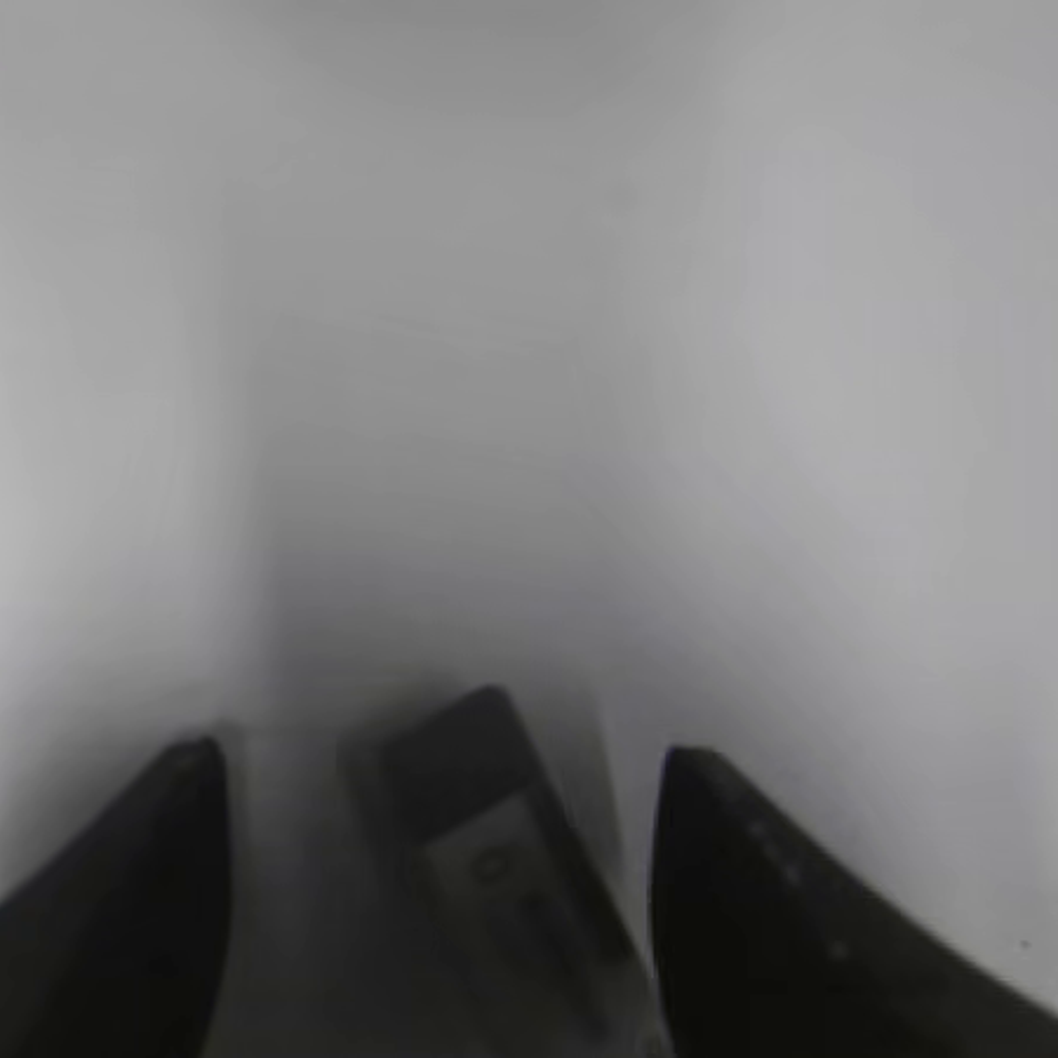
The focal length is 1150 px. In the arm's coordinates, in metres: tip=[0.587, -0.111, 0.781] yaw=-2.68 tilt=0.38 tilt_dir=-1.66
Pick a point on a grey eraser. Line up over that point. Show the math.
Grey eraser: pixel (516, 906)
Where the gripper would land: (438, 864)
Offset right in the image ≈ 0.008 m
Offset up in the image ≈ -0.004 m
Image right, in the arm's axes = (cos(yaw), sin(yaw)) = (cos(-2.68), sin(-2.68)) = (-0.895, -0.445)
Image up, in the arm's axes = (-sin(yaw), cos(yaw)) = (0.445, -0.895)
Move = offset right × image right + offset up × image up = 0.008 × (-0.895, -0.445) + (-0.004) × (0.445, -0.895) = (-0.009, 0.000) m
New position = tip + move = (0.587, -0.111) + (-0.009, 0.000) = (0.578, -0.111) m
Distance to move = √((-0.009)² + 0.000²) = 0.009 m
Lined up before the move (within 0.02 m)? 0.009 < 0.02, so yes
